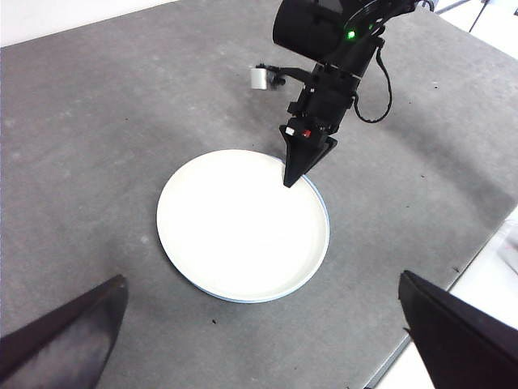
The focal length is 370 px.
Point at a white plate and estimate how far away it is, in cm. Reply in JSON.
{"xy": [247, 237], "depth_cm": 46.3}
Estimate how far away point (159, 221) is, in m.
0.46
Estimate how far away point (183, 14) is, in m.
0.79
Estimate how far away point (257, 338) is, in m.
0.40
